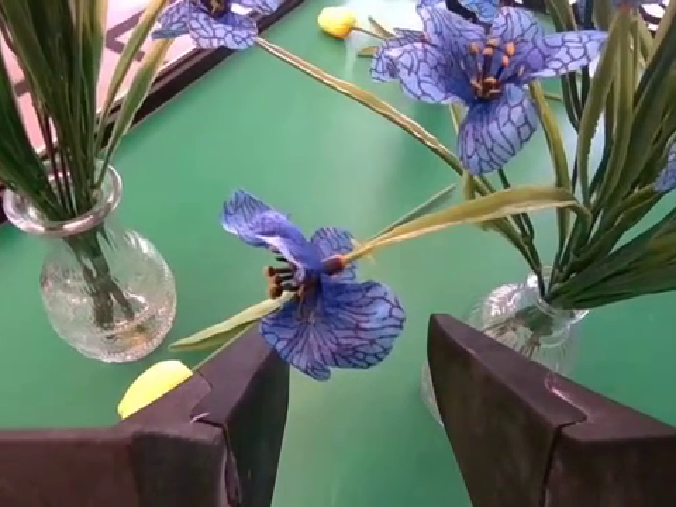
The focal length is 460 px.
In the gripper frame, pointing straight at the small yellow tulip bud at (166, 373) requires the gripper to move down.
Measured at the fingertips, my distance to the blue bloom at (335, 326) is 2.8 cm.
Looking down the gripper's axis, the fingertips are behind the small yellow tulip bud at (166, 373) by 13.0 cm.
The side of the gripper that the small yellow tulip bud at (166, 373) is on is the left.
